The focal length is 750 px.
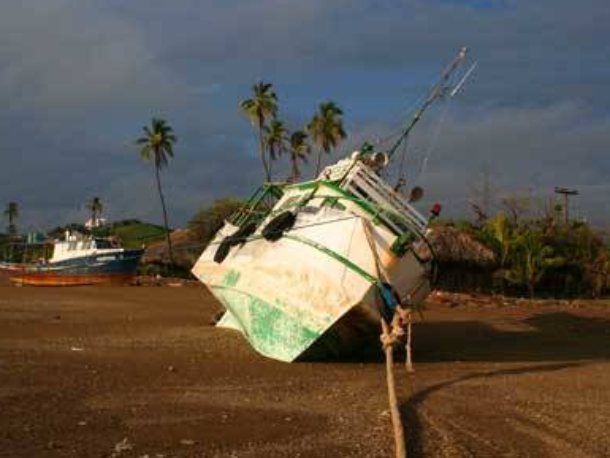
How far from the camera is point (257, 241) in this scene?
14108mm

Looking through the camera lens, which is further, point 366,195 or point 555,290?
point 555,290

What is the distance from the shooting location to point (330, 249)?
12328 millimetres

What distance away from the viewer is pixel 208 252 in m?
16.9

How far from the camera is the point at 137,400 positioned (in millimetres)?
9116

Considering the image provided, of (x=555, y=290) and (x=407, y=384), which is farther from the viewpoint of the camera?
(x=555, y=290)

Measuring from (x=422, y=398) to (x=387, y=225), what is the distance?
356 cm

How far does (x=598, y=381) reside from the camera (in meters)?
12.7

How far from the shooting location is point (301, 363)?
42.6ft

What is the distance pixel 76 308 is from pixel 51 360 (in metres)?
12.1

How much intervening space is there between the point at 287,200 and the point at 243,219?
2.01 meters

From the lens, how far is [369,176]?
13.9m

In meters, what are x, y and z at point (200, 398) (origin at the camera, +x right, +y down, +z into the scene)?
(-1.33, 2.16, 9.41)

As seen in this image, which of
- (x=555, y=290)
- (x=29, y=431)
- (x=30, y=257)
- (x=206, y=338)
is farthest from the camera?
(x=30, y=257)

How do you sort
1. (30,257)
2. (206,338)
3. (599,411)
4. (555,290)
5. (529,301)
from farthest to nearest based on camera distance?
(30,257) > (555,290) > (529,301) > (206,338) > (599,411)

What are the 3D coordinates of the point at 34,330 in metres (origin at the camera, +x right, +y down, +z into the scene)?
(-6.16, 2.30, 16.63)

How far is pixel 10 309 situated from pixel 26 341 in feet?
27.8

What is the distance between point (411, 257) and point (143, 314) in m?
11.4

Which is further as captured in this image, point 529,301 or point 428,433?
point 529,301

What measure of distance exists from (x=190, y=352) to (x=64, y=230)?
31.7 meters

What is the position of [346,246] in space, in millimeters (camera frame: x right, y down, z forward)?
(659, 287, 12270)

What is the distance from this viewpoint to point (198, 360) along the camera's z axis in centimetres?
1282

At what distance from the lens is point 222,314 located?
66.1 feet
